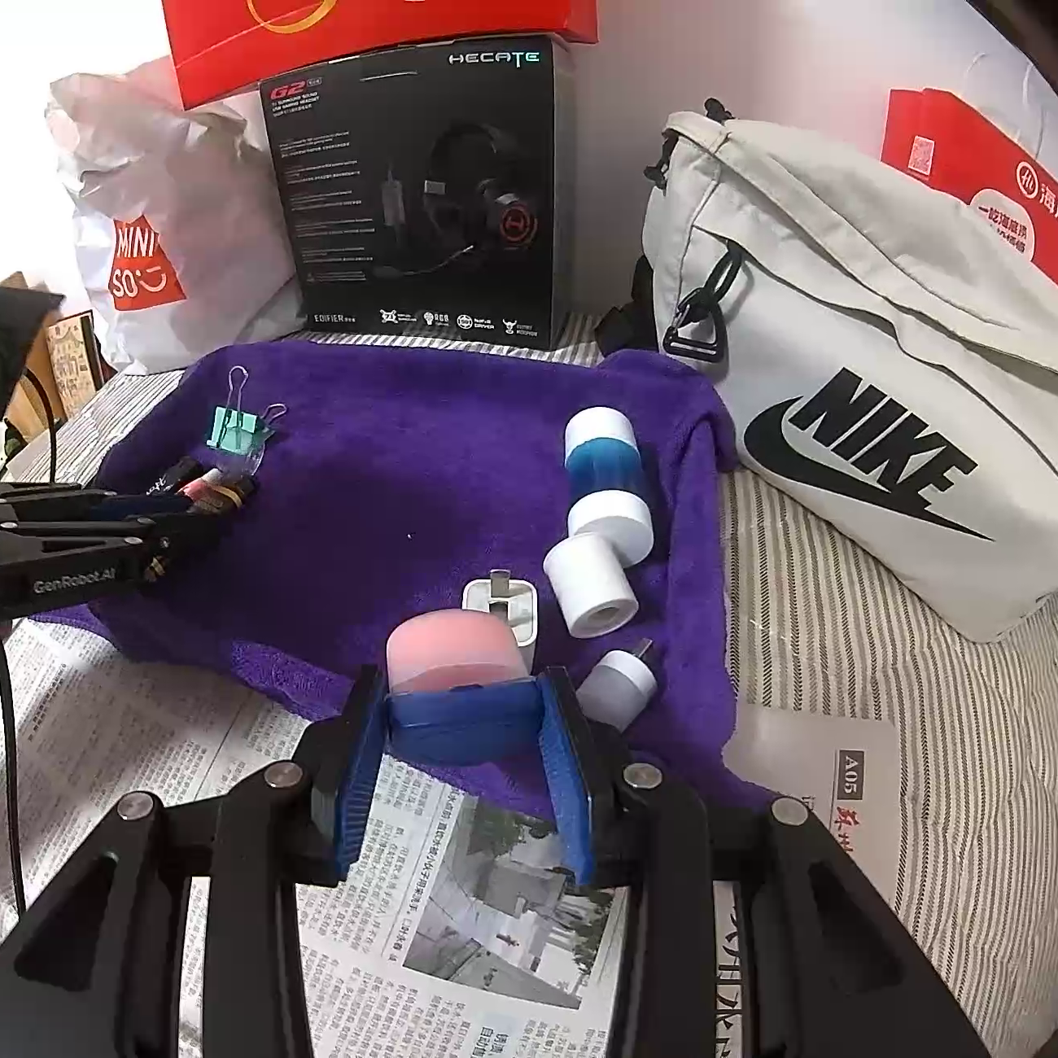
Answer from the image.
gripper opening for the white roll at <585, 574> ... 0.03 m
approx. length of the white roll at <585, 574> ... 0.04 m
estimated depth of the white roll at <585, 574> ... 0.18 m
